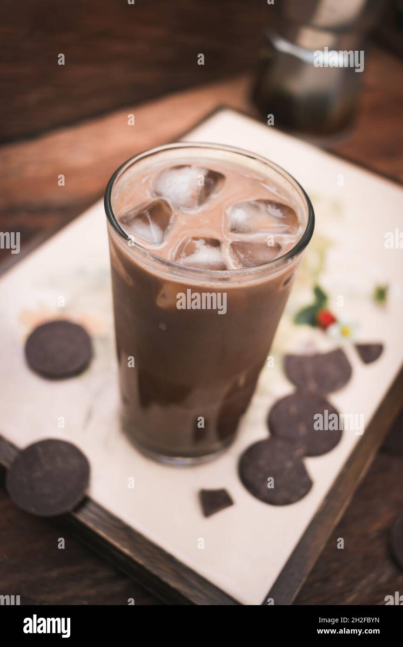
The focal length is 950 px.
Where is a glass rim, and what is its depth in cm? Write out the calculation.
Position in the image: (202, 271)
Edge pixels: (105, 192), (311, 236)
Size in pixels = √((311 - 105)² + (236 - 192)²) = 211 px
True size ≈ 7.8 cm
Distance from the camera = focal length · true size / size in pixels = 950 · 7.8 / 211 = 35.1 cm
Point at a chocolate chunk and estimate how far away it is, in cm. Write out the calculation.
Position in the image: (48, 478)
Edge pixels: (10, 495), (87, 461)
Size in pixels = √((87 - 10)² + (495 - 461)²) = 84 px
True size ≈ 3.6 cm
Distance from the camera = focal length · true size / size in pixels = 950 · 3.6 / 84 = 40.7 cm
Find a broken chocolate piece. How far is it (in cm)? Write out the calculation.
Position in the image: (274, 472)
Edge pixels: (245, 450), (305, 494)
Size in pixels = √((305 - 245)² + (494 - 450)²) = 74 px
True size ≈ 3.3 cm
Distance from the camera = focal length · true size / size in pixels = 950 · 3.3 / 74 = 42.4 cm
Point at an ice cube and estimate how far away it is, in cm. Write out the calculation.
Position in the image: (187, 185)
Edge pixels: (152, 186), (222, 184)
Size in pixels = √((222 - 152)² + (186 - 184)²) = 70 px
True size ≈ 2.8 cm
Distance from the camera = focal length · true size / size in pixels = 950 · 2.8 / 70 = 38.0 cm
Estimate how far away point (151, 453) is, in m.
0.422
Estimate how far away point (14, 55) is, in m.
0.553
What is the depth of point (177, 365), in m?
0.378
